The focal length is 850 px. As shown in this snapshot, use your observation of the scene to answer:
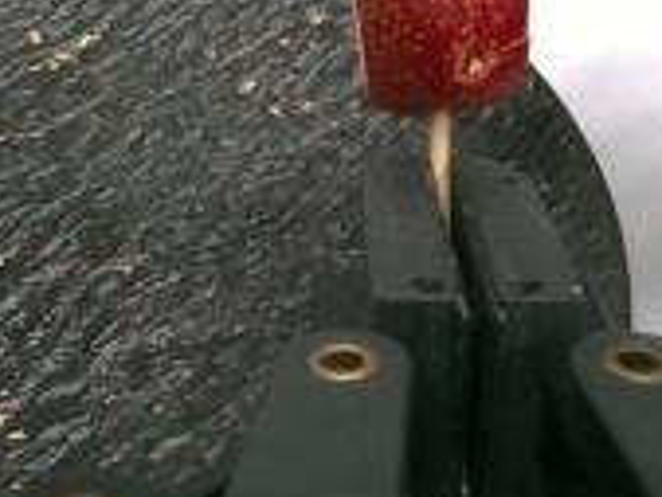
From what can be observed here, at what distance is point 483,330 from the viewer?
3.21 inches

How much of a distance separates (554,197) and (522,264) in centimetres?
11.0

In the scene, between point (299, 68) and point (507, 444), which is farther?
point (299, 68)

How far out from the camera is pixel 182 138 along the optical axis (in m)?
0.20

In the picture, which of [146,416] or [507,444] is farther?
[146,416]

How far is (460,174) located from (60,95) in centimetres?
12.9

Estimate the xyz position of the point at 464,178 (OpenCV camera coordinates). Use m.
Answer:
(0.016, -0.009, 0.102)

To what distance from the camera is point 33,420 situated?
0.15 metres

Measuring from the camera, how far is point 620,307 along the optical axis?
0.555 ft

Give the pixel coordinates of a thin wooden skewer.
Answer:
(436, 142)

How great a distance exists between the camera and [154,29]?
216 millimetres

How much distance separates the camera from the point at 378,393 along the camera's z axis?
0.228 feet

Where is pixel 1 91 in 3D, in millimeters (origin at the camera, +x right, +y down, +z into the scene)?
(-77, -37, 199)

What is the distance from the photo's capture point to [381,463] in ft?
0.20

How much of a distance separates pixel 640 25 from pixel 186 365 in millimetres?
187

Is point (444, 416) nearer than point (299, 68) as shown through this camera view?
Yes

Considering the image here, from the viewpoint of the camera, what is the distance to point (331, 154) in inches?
7.90
